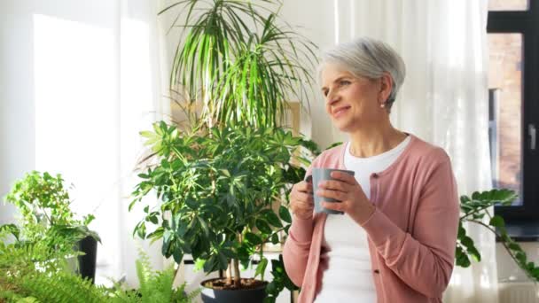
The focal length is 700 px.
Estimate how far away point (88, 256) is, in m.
2.47
